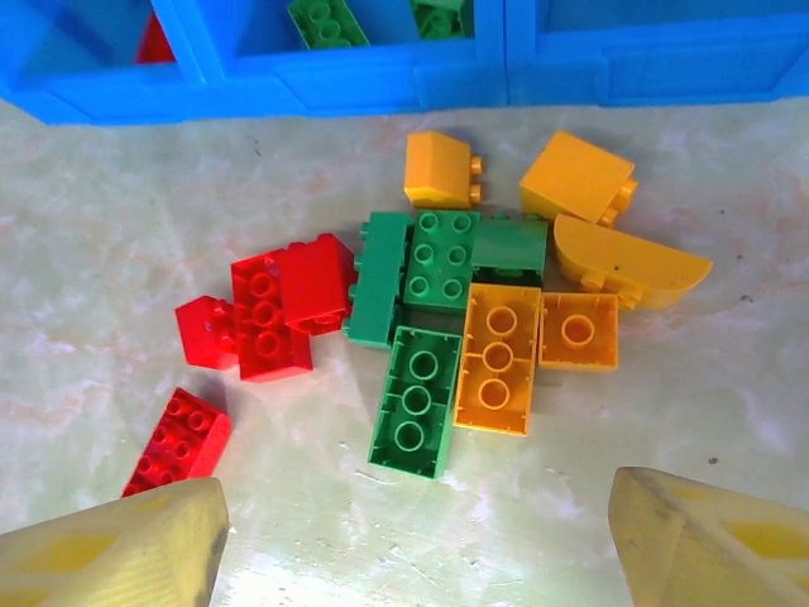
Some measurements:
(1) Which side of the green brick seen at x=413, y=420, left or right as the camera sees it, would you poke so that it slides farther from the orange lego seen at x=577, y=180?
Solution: right
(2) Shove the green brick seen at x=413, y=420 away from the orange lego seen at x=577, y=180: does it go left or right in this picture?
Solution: left
